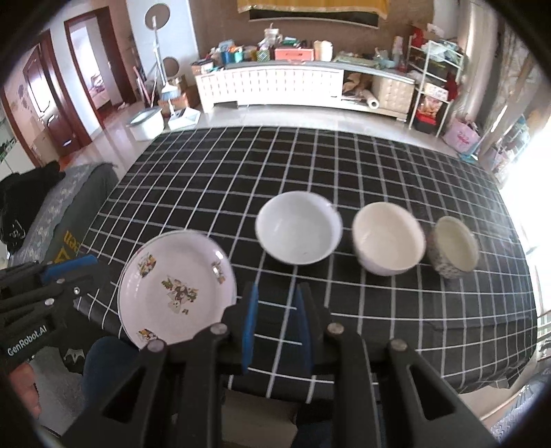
How wide must the gripper open to fit around the large white bowl @ (297, 237)? -> roughly 11.8 cm
Say which is more distant from the camera: the white cabinet @ (275, 84) or the large white bowl @ (297, 237). -> the white cabinet
What's the camera depth reading for the small patterned bowl @ (454, 246)? -> roughly 25.6 cm
how far away is the cream bowl @ (387, 237) from the camera in this shot -> roughly 29.8 cm
